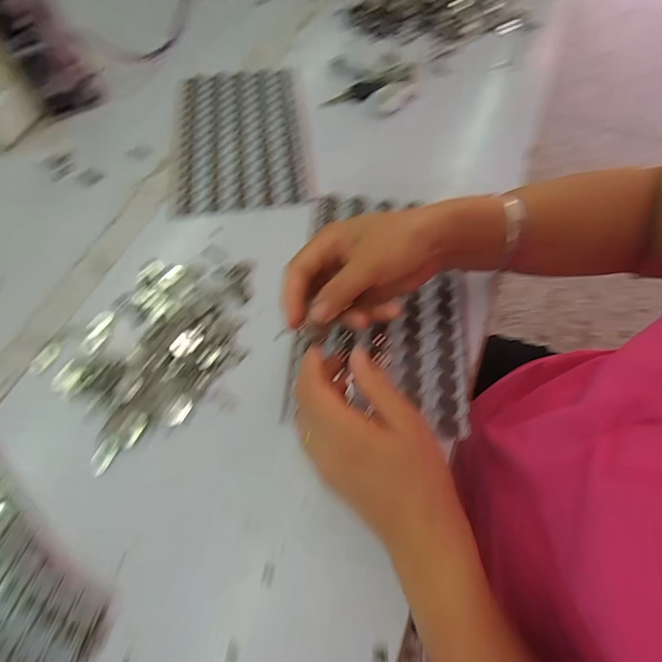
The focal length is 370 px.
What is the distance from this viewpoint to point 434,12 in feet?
1.864

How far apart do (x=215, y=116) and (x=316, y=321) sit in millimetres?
364

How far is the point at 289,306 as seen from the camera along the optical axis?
258mm

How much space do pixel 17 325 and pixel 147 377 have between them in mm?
143

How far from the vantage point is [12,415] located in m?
0.309

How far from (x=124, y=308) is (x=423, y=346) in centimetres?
28.5

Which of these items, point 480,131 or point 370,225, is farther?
point 480,131

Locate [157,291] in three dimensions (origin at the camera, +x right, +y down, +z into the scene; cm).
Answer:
(-17.2, -3.9, 36.5)

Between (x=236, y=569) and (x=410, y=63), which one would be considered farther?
(x=410, y=63)

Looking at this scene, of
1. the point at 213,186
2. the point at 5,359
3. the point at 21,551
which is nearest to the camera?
the point at 21,551

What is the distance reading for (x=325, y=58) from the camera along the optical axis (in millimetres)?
518

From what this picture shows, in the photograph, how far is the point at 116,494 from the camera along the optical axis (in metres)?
0.281

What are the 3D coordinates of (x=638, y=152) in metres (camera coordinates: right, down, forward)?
(1.366, -0.793, 1.647)

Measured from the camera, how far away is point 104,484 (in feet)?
0.925

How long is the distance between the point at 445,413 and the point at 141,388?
10.09 inches

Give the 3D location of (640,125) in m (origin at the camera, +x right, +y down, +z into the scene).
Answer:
(1.372, -0.910, 1.640)

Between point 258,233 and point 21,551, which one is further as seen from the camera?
point 258,233

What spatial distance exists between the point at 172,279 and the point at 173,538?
23.1cm

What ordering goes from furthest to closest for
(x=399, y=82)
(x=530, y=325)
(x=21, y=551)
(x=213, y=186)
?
(x=530, y=325), (x=399, y=82), (x=213, y=186), (x=21, y=551)

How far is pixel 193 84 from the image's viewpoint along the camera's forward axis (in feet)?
1.654

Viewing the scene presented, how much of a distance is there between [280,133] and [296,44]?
198mm

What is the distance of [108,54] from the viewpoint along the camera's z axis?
0.489 m

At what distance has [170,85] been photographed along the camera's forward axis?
1.656 feet
